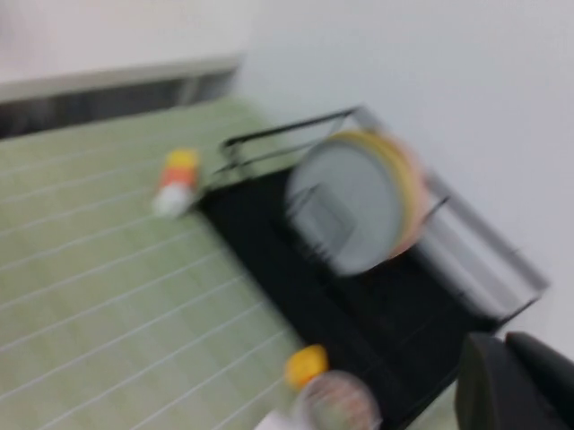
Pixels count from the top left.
Say whether the surface at (400, 124) is located less than 40 centimeters from the camera that shot this. (yes/no)
No.

Say whether the rack at (295, 268) is located less than 40 centimeters from the camera that shot this. (yes/no)
No.

Say whether the surface at (423, 374) is located less than 200 centimeters from the camera that shot this. (yes/no)
Yes.

Say whether the surface at (264, 157) is located less than 44 centimeters from the camera that shot this. (yes/no)
No.

Say whether the surface at (534, 136) is located less than 40 centimeters from the camera that shot this. (yes/no)
No.

Say whether the surface at (53, 376) is located less than 39 centimeters from the camera that shot this. (yes/no)
No.

The surface at (20, 383) or the surface at (485, 403): which one is nearer the camera?
surface at (485, 403)

